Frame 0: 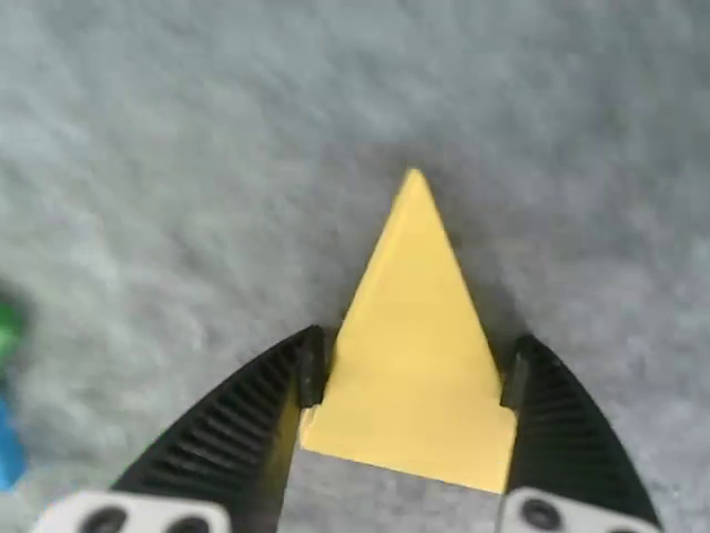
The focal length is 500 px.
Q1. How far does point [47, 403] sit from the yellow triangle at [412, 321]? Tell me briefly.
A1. About 10.2 cm.

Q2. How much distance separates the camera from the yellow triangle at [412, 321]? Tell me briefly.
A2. I'd say 10.6 cm.

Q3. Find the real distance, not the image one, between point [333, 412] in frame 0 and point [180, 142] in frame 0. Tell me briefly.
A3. Roughly 6.9 cm in a straight line.

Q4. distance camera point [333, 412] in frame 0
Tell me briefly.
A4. It's roughly 12.0 cm from the lens.

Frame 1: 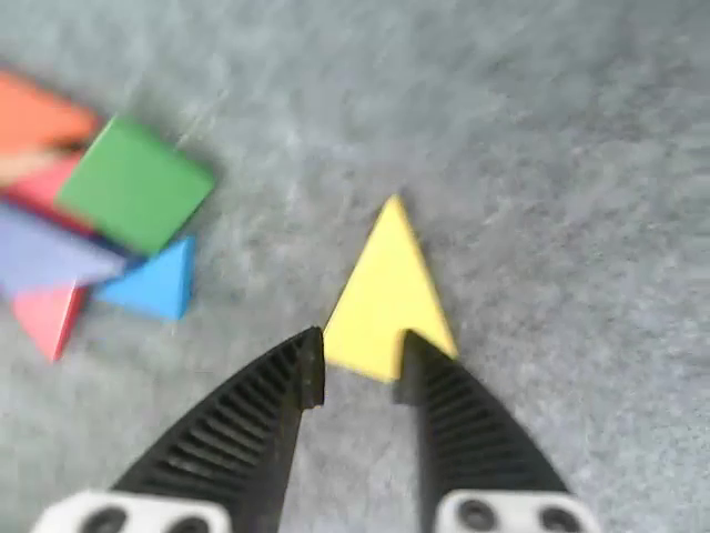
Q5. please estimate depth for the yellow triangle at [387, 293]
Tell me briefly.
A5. Looks like 18.7 cm.

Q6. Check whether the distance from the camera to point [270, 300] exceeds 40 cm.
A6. no

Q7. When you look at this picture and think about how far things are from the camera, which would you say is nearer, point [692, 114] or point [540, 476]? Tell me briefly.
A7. Point [540, 476], it seems.

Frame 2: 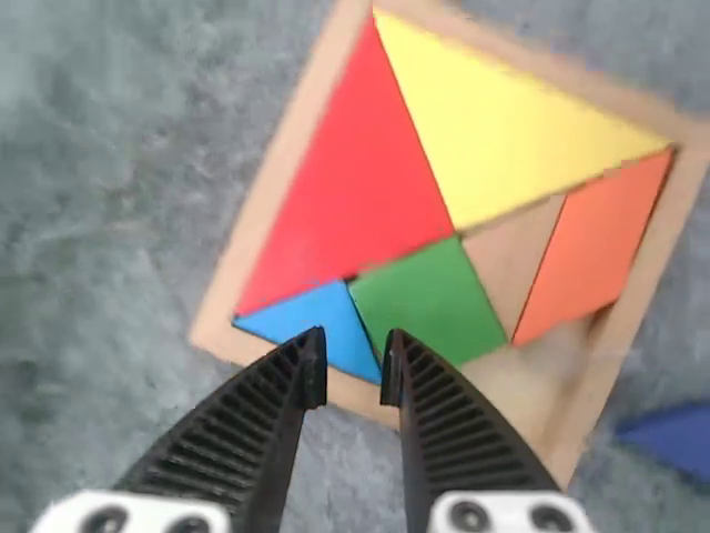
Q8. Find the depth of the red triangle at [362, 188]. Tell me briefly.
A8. Maybe 14.9 cm.

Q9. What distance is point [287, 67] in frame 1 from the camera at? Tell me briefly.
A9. Its depth is about 15.9 cm.

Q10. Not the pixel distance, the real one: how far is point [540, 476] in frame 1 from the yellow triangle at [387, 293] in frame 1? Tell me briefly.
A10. I'd say 10.9 cm.

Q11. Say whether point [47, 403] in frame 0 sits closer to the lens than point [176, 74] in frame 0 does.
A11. no

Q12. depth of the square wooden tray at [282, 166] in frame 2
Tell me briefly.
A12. That's 14.9 cm.

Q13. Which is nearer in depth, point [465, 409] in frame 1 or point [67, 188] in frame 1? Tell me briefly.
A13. Point [465, 409] in frame 1, it seems.

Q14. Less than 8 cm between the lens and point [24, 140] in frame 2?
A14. no

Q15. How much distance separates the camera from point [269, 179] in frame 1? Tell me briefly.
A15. Approximately 17.4 cm.

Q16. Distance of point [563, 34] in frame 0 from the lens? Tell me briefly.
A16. 8.4 cm, roughly.

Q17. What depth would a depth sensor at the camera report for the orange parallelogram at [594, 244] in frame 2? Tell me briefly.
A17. That's 15.1 cm.

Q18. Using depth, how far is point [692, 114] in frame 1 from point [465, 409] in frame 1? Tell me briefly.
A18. Somewhere around 13.1 cm.

